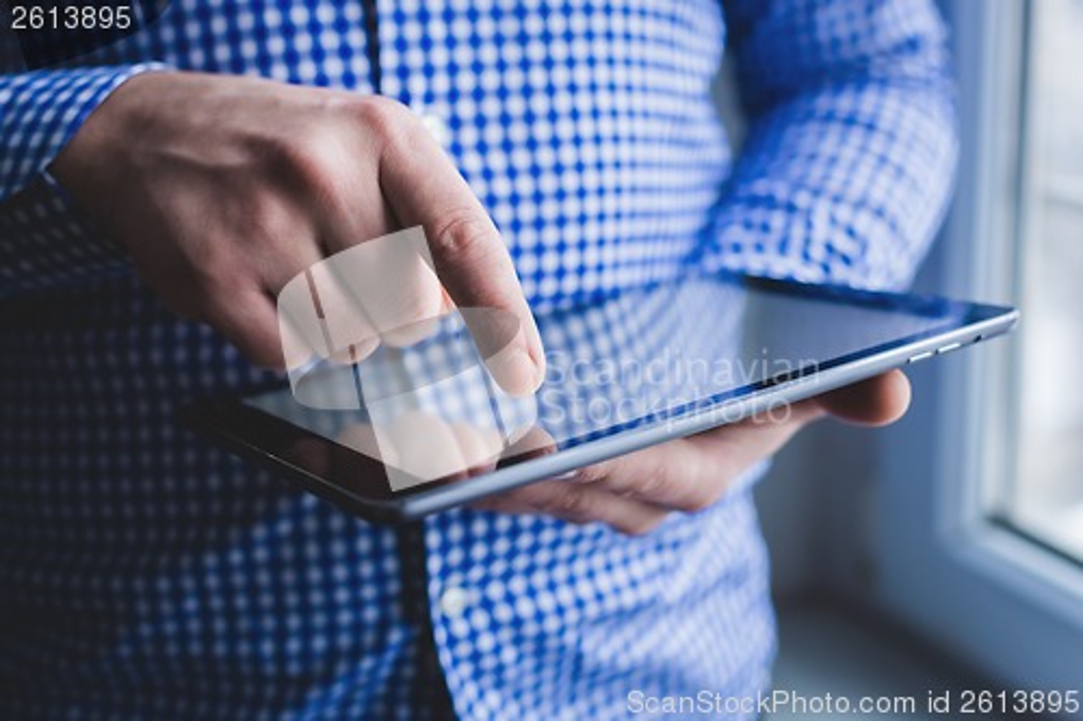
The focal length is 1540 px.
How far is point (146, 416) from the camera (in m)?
0.503
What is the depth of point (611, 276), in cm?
54.1
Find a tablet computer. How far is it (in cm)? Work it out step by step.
Position in the image: (585, 386)
Endpoints: (189, 425), (1008, 308)
Size in pixels = √((1008 - 189)² + (425 - 308)²) = 827 px
Physical size ≈ 23.5 cm
Distance from the camera = focal length · physical size / size in pixels = 1540 · 23.5 / 827 = 43.8 cm
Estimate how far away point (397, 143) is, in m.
0.383
